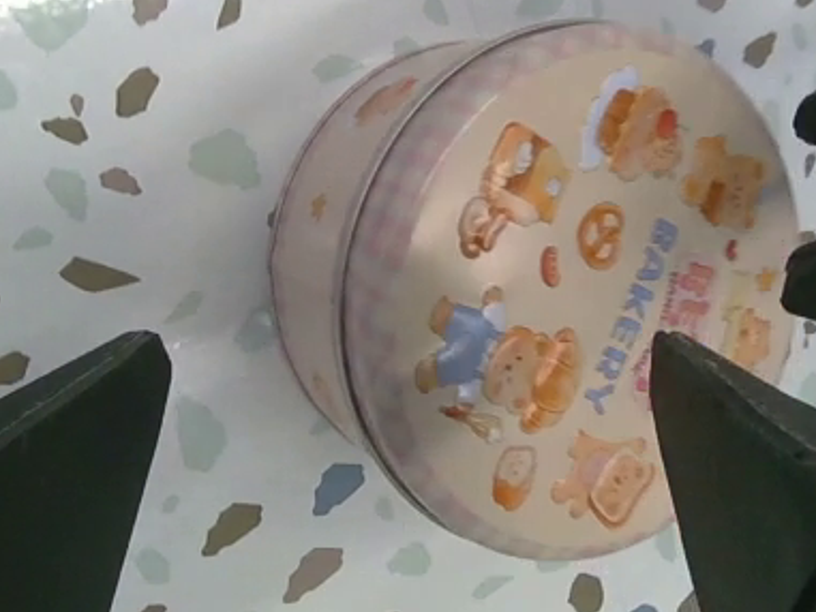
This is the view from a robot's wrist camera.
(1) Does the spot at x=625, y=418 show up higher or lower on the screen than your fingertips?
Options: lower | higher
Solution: lower
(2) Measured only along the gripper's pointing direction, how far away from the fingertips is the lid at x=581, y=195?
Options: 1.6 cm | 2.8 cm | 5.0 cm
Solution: 5.0 cm
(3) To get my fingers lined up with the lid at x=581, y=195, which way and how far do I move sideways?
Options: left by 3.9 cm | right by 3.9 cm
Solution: right by 3.9 cm
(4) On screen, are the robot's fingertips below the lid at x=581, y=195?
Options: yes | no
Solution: yes
